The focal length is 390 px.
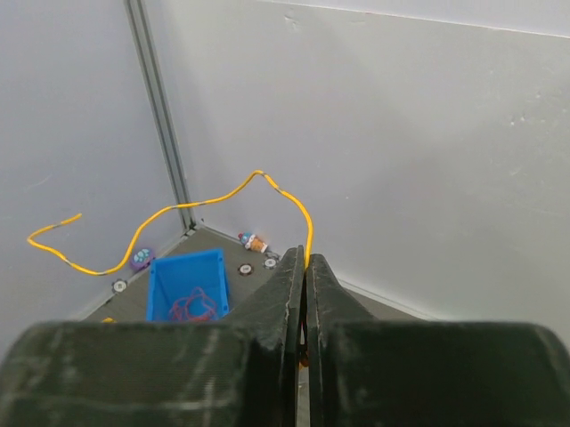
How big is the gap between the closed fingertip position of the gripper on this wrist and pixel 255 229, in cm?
87.2

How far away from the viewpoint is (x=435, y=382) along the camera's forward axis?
31 mm

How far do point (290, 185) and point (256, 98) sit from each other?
200mm

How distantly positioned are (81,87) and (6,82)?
0.127 m

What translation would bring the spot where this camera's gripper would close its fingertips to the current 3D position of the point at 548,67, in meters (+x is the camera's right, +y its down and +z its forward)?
(0.344, -0.213, 0.338)

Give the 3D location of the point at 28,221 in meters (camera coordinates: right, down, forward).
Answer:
(-0.494, 0.015, 0.773)

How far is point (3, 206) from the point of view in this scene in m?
0.731

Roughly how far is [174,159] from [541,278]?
864 millimetres

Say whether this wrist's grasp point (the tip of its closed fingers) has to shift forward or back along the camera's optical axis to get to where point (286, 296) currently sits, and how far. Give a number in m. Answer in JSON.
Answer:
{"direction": "back", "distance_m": 0.053}

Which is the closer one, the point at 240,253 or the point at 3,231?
the point at 3,231

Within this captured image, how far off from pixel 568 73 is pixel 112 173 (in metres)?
0.876

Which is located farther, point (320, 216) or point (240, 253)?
point (240, 253)

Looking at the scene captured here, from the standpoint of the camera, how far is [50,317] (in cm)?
87.6

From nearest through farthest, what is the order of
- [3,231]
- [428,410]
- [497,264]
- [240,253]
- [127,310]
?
1. [428,410]
2. [497,264]
3. [3,231]
4. [127,310]
5. [240,253]

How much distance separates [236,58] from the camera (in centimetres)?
76.2

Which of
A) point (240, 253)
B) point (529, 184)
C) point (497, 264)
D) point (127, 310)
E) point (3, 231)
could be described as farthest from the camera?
point (240, 253)

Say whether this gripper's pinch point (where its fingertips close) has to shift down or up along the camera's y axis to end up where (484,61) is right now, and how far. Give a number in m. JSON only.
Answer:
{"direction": "up", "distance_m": 0.234}

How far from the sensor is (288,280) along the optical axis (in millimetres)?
107

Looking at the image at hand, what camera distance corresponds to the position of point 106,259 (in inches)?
37.55

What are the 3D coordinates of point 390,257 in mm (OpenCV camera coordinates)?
(227, 94, 810)

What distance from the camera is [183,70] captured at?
858 mm

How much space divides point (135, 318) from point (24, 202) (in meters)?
0.322

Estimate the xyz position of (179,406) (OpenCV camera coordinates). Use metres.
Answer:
(-0.008, 0.015, 0.031)

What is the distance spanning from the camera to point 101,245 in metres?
0.930

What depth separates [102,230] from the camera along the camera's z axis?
92.0 centimetres

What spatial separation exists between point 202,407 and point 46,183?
88.2cm
